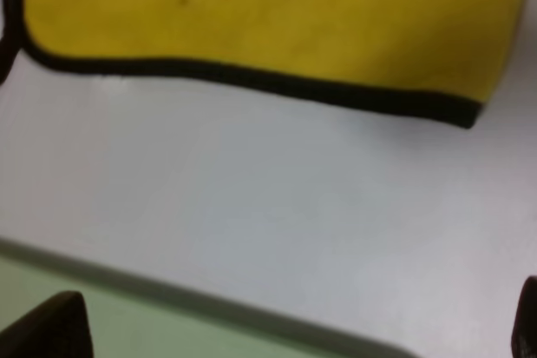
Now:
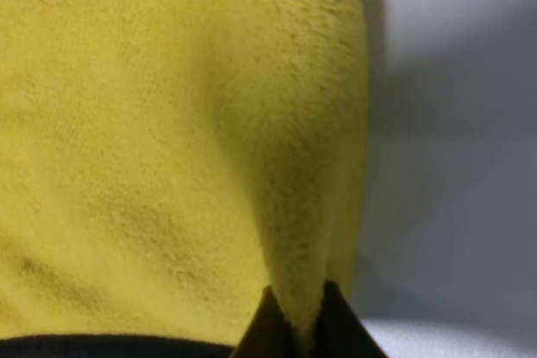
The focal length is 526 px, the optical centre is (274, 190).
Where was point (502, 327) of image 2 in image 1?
[518, 102]
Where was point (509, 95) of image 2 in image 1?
out of view
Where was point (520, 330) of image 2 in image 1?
[527, 107]
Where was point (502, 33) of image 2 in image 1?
out of view
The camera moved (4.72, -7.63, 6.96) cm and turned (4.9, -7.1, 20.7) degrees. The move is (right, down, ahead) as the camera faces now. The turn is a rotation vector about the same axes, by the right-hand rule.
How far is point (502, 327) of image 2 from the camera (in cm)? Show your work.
Same point in image 1: (518, 102)
Lens distortion: small
Corrected for the turn = (518, 102) rotated by (-4.9, 7.1, -20.7) degrees = (553, 47)
Parallax in y = 47 - 327 = -280 px
Pixels from centre = 47 - 190 = -143 px
Depth = (focal length * move down - pixels from centre * move ahead) / parallax = (526 * (-7.63) - (-143) * 6.96) / (-280) = (-4013.38 - (-995.28)) / (-280) = -3018.1 / (-280) = 10.8 cm
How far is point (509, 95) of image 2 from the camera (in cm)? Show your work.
Same point in image 1: out of view, so can't triangulate
Depth ≈ 10.0 cm
